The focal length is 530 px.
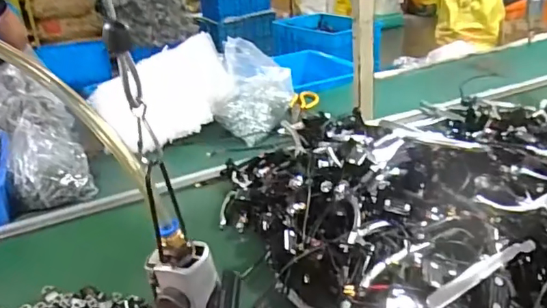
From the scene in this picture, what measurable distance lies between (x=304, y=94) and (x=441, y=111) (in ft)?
1.196

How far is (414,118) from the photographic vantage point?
4.168 feet

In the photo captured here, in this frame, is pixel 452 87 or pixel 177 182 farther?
pixel 452 87

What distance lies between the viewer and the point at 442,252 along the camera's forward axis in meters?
0.746

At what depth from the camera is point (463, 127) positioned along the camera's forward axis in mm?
1059

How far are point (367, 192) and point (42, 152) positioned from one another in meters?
0.652

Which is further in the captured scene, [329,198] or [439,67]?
[439,67]

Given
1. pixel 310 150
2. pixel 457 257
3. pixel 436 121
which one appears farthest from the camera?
pixel 436 121

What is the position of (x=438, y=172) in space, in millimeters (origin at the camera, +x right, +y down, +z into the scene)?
(279, 31, 898)

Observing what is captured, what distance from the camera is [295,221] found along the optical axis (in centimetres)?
83.3

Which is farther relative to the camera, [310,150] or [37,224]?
[310,150]

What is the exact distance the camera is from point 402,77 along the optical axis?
5.296 ft

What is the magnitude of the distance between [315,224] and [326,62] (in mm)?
1228

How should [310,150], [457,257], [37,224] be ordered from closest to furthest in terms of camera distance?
[457,257]
[37,224]
[310,150]

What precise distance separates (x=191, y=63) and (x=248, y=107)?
0.196m

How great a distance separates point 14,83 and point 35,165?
825 millimetres

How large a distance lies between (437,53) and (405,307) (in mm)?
2026

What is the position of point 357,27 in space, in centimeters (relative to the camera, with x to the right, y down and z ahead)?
(18.0, -27.0, 113.9)

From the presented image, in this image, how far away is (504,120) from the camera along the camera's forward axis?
1.002 meters

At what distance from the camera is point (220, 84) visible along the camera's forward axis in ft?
4.411

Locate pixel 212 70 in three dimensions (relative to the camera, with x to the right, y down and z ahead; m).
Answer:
(-0.154, -0.210, 1.333)

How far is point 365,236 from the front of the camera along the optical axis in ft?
2.389

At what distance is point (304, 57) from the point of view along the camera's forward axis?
6.352ft
